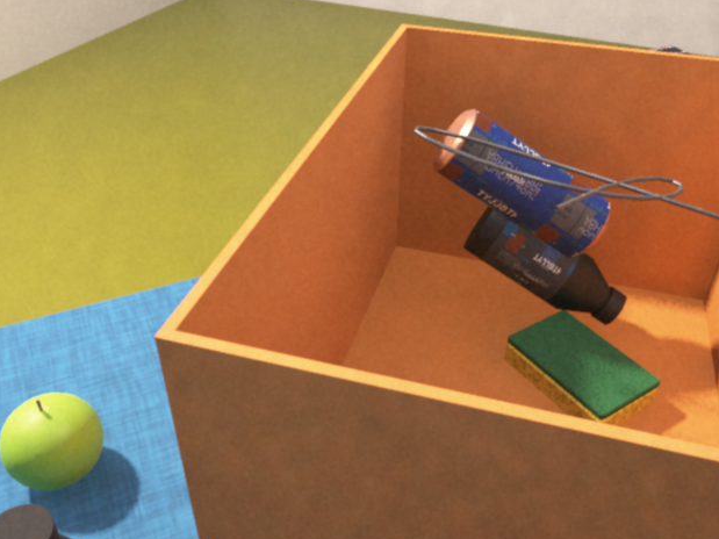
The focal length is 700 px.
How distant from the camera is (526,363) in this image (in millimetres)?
547

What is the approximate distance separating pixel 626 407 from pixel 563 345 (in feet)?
0.219

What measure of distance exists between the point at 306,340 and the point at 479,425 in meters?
0.219

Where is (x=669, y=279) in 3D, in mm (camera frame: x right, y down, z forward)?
(282, 9, 637)

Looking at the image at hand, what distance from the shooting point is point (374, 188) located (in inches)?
22.26

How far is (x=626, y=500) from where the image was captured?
0.248m

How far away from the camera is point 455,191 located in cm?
64.8

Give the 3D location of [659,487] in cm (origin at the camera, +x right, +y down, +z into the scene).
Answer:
(10.3, 7.5, 24.0)

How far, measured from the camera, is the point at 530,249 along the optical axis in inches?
22.00

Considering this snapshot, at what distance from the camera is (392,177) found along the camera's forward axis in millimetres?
624

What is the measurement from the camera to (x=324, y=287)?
47.3 centimetres

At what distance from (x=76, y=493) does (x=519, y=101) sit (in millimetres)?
446

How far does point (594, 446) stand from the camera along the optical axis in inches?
9.36

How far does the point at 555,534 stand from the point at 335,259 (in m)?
0.259

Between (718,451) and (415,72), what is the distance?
435 mm

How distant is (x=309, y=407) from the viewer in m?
0.269

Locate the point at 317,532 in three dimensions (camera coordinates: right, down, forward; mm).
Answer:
(-19, 118, 317)

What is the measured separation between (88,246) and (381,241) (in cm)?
146.2
